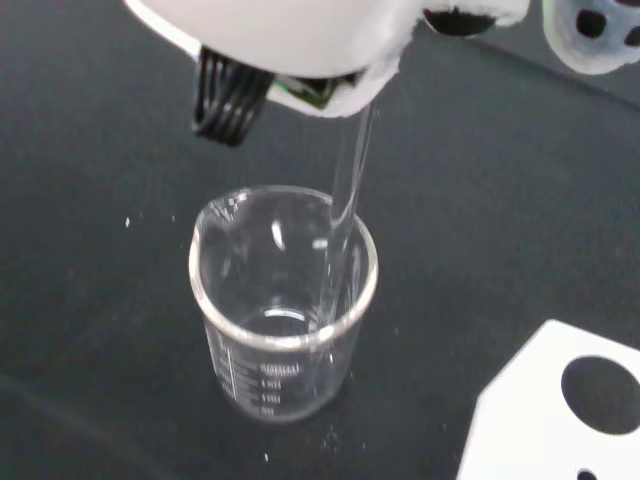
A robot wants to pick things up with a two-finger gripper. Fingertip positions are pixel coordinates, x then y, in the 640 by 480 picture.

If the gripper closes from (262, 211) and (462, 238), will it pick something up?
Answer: No

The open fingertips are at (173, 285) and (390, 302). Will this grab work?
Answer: Yes

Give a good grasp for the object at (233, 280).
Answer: [[170, 293], [392, 297]]

